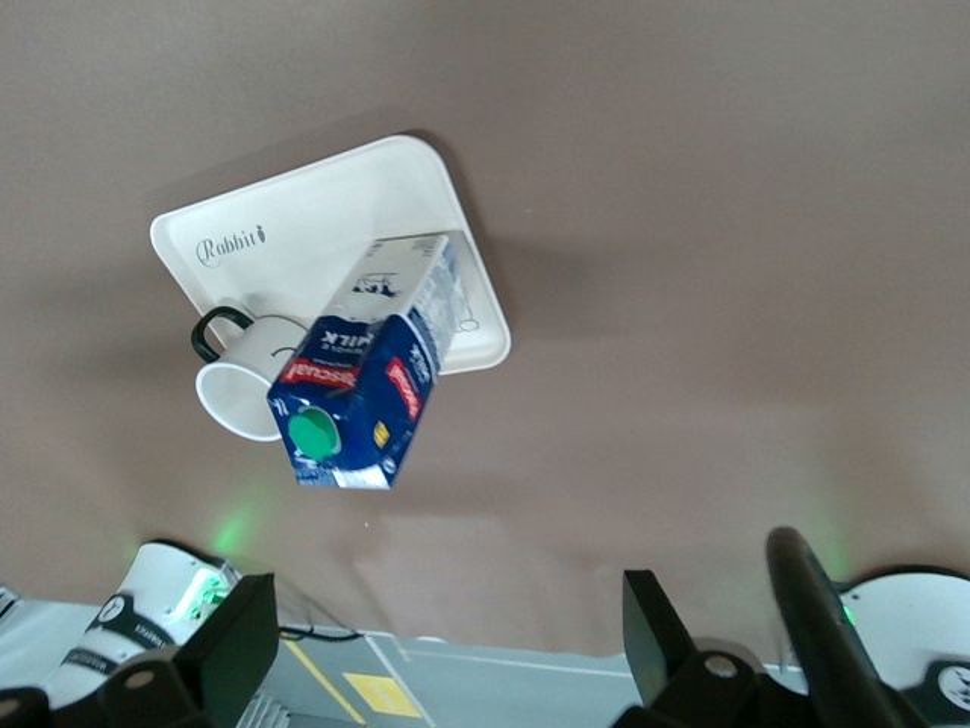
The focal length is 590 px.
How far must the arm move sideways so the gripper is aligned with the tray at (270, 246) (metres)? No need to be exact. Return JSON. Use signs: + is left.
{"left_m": 0.18}
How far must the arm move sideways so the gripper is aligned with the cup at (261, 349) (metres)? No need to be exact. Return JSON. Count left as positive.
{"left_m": 0.19}
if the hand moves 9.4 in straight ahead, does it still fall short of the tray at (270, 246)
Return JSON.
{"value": true}
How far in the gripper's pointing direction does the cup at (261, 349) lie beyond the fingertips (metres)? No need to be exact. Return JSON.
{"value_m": 0.38}
